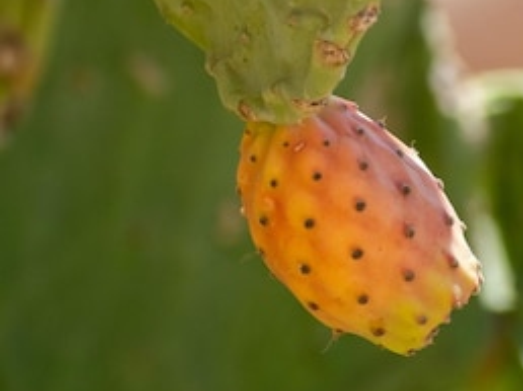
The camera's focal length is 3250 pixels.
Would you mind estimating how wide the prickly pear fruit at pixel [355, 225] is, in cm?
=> approximately 4.7cm
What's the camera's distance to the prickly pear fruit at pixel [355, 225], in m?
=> approximately 0.836m
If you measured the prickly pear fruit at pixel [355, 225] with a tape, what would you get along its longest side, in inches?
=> approximately 2.8in
